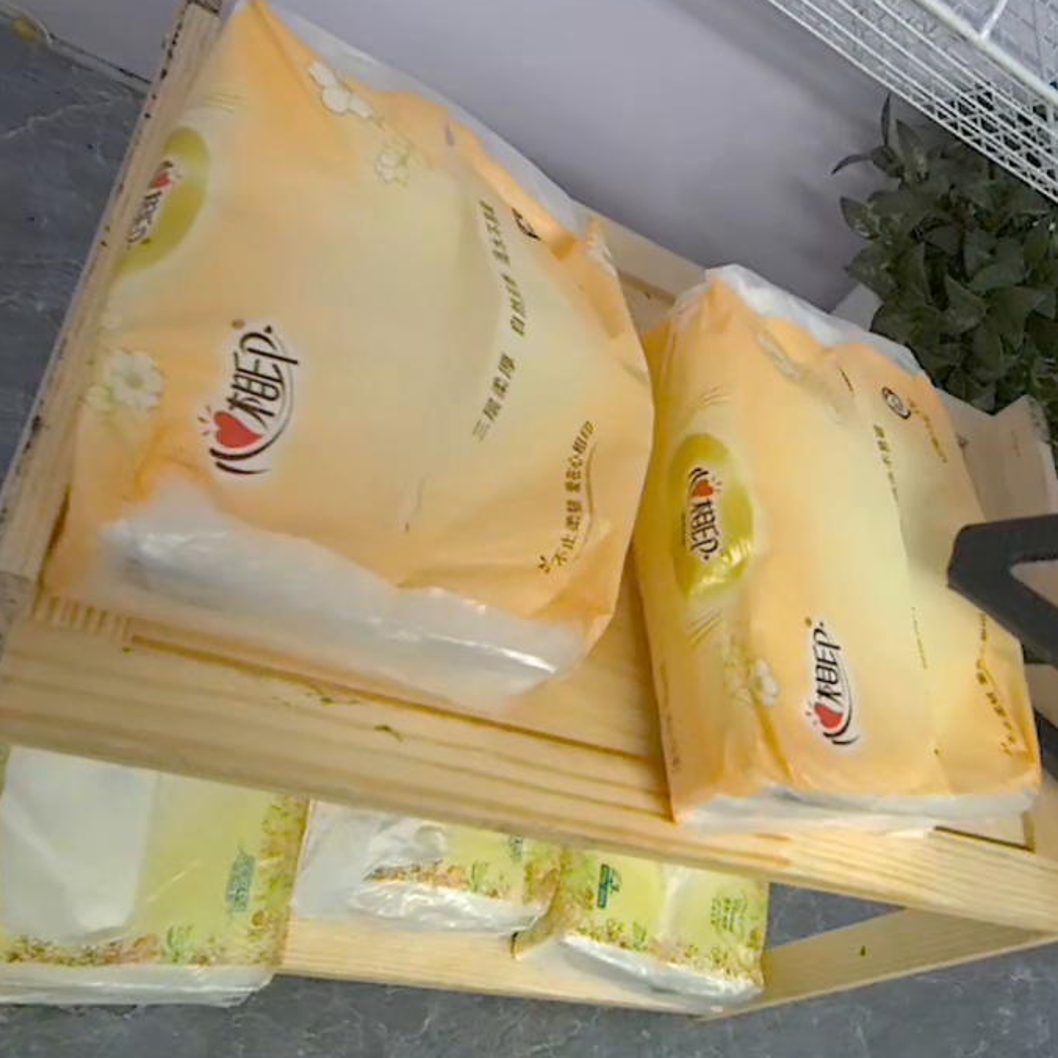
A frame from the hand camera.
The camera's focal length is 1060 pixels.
If you measured straight from the potted plant at [1011, 293] to the orange-yellow tissue pack at [365, 423] with a ruler, what would you get, in cm? Spell it out.
=> thirty-seven centimetres
Measure the width of the orange-yellow tissue pack at [365, 423] from the image. Measure in cm. Spell it out.
=> eleven centimetres
What is the distance between the camera and the orange-yellow tissue pack at [365, 423], in cm? Spell it out.
=> twenty centimetres
